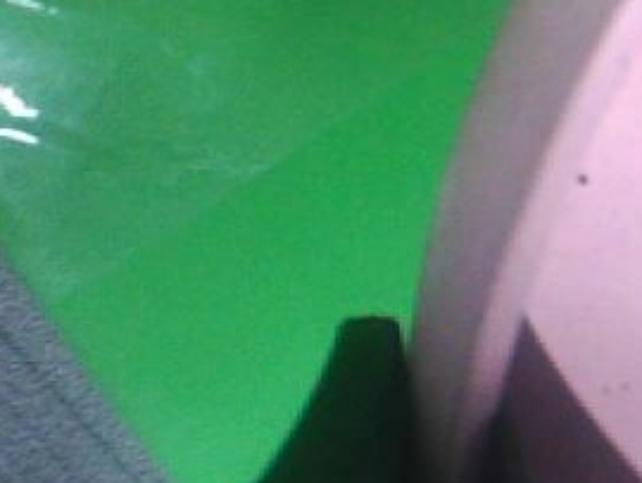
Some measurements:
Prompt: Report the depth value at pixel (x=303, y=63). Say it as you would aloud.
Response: two hundred thirteen millimetres

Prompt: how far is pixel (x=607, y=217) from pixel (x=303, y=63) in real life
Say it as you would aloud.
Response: one hundred three millimetres

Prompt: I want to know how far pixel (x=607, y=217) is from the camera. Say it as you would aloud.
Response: one hundred nineteen millimetres

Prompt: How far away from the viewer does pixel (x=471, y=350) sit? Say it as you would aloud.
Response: ninety-four millimetres

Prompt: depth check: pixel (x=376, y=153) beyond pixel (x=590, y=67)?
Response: yes

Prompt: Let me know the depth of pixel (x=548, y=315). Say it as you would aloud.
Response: one hundred twenty millimetres

